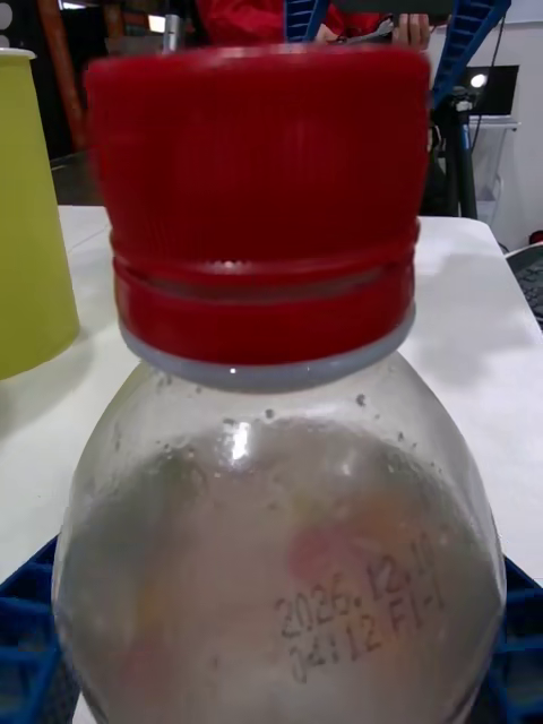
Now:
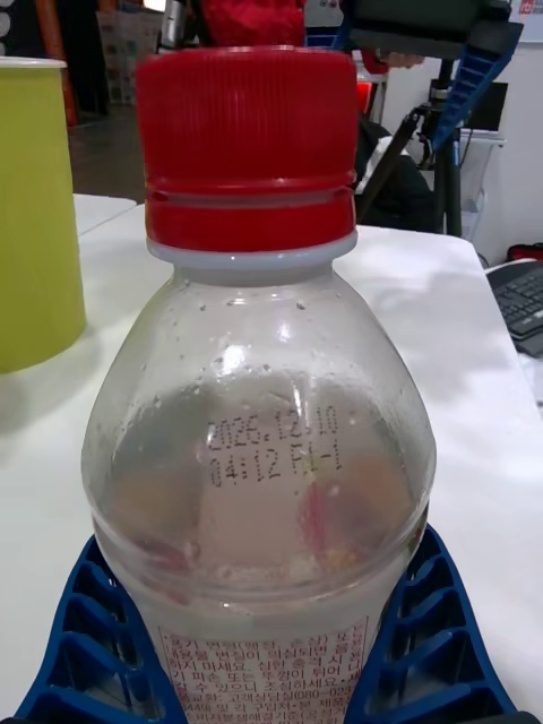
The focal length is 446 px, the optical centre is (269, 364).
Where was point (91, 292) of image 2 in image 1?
[87, 297]
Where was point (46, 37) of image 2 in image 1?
[57, 67]
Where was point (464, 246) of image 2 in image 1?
[479, 227]
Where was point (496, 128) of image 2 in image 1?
[508, 112]
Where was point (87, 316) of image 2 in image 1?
[82, 320]
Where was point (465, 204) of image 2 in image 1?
[481, 193]
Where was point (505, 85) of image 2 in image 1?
[515, 67]
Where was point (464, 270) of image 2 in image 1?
[479, 251]
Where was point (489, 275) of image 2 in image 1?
[509, 259]
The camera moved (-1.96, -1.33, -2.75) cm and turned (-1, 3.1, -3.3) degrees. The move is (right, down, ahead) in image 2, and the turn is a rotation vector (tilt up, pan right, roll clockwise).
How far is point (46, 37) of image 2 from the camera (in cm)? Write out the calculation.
Same point in image 1: (57, 67)
Lens distortion: small
Without the rotation = (57, 67) rotated by (1, -3.1, 3.3) degrees = (42, 34)
Parallax in x = 42 - 46 = -4 px, too small to triangulate
Depth ≈ 432.5 cm
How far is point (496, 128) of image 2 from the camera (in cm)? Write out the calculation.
Same point in image 1: (508, 112)
Lens distortion: small
Without the rotation = (508, 112) rotated by (1, -3.1, 3.3) degrees = (494, 122)
Parallax in y = 122 - 128 = -6 px, too small to triangulate
Depth ≈ 204.5 cm
